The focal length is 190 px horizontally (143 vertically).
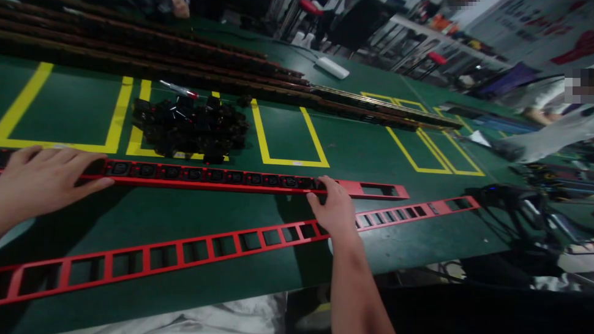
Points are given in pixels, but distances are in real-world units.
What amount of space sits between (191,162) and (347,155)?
444 mm

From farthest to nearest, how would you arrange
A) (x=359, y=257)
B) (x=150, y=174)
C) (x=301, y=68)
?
(x=301, y=68)
(x=359, y=257)
(x=150, y=174)

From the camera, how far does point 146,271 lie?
203 millimetres

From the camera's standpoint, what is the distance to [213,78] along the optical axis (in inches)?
20.48

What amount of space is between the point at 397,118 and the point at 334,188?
0.629 metres

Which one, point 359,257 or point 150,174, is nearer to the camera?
point 150,174

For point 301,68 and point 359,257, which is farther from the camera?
point 301,68

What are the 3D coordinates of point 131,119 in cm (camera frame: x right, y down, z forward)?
(-33.8, -13.2, 34.9)

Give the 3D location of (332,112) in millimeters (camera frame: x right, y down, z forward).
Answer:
(107, -237, 724)

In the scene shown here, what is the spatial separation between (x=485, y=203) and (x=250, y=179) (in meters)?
0.742

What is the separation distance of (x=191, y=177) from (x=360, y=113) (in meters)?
0.666

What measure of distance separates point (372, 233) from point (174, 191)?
444 mm

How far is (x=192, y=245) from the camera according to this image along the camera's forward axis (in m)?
0.272

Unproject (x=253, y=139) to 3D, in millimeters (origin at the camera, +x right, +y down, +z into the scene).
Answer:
(-112, -90, 485)

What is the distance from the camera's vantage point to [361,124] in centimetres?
79.9

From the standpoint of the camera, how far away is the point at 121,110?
0.355m

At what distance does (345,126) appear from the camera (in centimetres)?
74.6

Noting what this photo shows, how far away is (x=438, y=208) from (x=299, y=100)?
0.564 meters

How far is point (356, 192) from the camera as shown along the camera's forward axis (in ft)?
1.595

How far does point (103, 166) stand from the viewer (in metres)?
0.246

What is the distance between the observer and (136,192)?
0.263 meters

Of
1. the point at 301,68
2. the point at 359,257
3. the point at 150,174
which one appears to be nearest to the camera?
the point at 150,174
